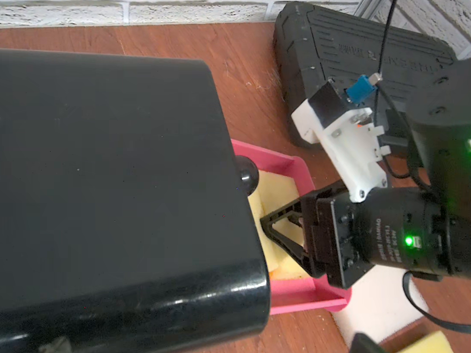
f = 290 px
- Fingertips to the motor at x=397, y=240, what's the distance (cm)? Round it.
- 18 cm
